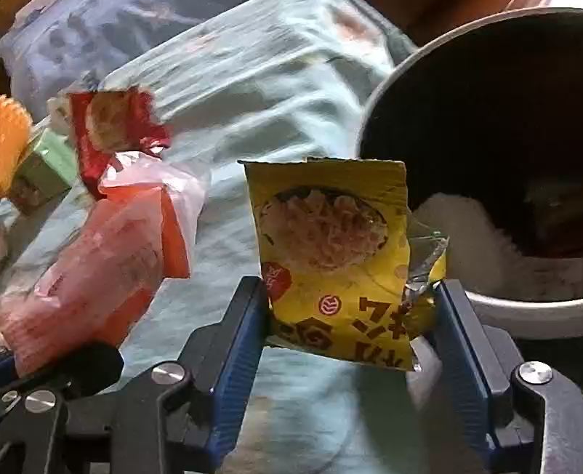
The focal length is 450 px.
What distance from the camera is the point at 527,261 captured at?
0.276m

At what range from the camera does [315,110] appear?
0.244m

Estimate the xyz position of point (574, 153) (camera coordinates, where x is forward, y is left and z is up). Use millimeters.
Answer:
(264, -197, 53)

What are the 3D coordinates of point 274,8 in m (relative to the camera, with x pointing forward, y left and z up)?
(0.343, 0.018, 0.191)

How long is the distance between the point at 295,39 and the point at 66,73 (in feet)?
1.453

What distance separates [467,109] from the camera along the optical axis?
0.868ft

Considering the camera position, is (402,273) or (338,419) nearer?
(402,273)

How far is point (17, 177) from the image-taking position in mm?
347

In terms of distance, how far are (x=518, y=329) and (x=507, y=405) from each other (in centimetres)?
9.0

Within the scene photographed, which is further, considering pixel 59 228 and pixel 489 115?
pixel 59 228

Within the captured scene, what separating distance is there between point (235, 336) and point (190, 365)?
0.48 inches

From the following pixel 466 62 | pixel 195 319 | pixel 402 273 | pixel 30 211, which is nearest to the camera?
pixel 402 273

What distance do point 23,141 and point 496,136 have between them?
37.8 centimetres

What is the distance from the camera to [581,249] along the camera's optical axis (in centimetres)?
26.8

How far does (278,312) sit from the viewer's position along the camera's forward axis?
0.378 ft

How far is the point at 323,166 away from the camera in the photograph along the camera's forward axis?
0.118m

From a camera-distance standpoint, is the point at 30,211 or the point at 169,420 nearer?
the point at 169,420

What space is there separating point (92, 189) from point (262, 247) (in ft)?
0.610

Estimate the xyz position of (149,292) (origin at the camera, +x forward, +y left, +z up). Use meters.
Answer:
(0.159, 0.052, -0.021)

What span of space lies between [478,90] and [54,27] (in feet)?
2.235

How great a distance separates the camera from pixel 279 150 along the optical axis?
0.768 ft

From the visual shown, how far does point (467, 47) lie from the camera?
24.5 centimetres

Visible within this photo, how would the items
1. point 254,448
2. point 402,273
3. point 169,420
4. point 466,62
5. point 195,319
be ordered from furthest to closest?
point 466,62
point 195,319
point 254,448
point 402,273
point 169,420
